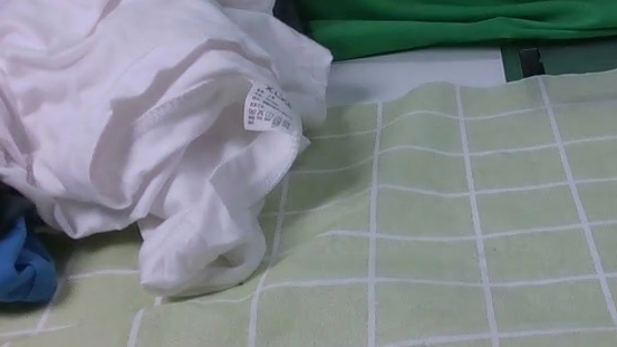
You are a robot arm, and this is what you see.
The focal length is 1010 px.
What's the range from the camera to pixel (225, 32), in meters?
Approx. 0.480 m.
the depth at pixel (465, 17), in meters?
Approx. 0.635 m.
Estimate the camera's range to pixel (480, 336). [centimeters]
Approx. 37.6 cm.
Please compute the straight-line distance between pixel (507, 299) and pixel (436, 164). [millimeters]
Approx. 123 mm.
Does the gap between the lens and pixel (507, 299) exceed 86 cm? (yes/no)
No.
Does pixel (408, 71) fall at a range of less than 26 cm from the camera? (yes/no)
No.
